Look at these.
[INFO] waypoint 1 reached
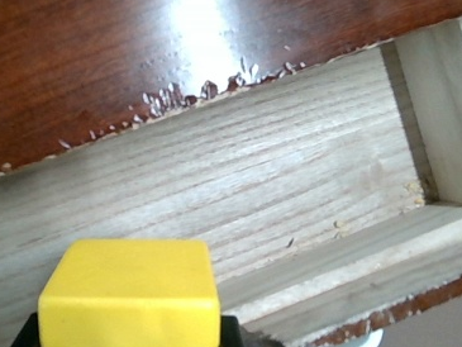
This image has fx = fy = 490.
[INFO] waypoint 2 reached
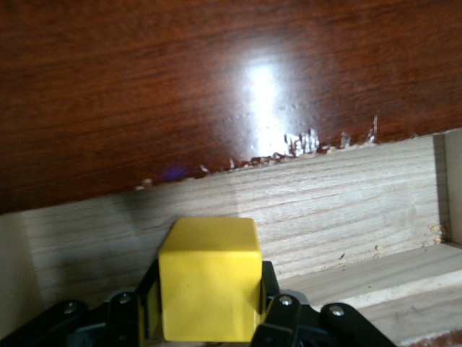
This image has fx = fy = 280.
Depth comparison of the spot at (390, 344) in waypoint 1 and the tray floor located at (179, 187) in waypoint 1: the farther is the spot at (390, 344) in waypoint 1.
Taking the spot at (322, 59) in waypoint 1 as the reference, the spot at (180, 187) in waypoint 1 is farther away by 3.0 inches.
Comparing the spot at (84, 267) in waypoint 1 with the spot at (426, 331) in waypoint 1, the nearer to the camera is the spot at (84, 267) in waypoint 1.
